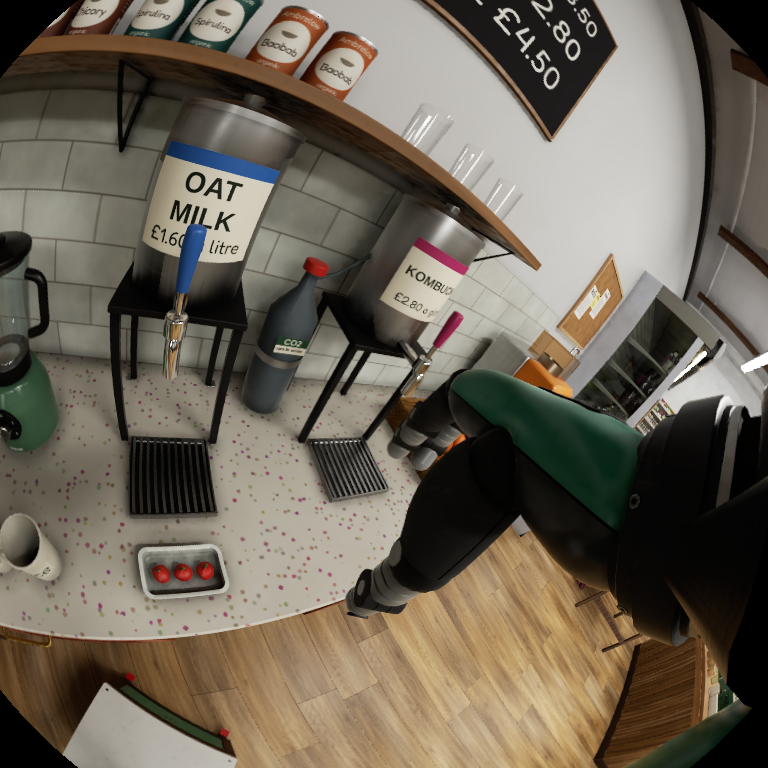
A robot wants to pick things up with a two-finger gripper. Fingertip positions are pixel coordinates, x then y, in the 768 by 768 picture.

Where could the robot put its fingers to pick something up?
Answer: [[199, 559], [210, 585]]

